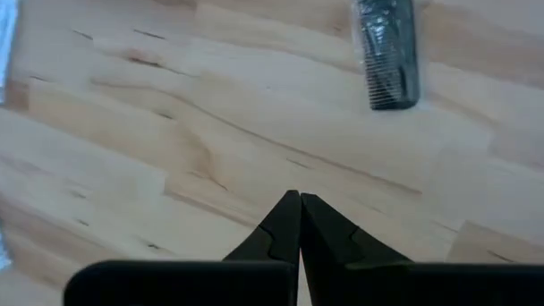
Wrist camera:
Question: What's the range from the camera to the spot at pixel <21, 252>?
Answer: about 30.3 cm

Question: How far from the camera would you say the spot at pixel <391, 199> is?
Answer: about 19.4 cm

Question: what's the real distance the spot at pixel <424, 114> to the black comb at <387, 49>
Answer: about 4.6 cm

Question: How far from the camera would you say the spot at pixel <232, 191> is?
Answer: about 22.4 cm

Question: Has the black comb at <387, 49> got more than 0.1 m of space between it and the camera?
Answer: yes

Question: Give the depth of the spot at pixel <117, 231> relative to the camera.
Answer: about 26.3 cm

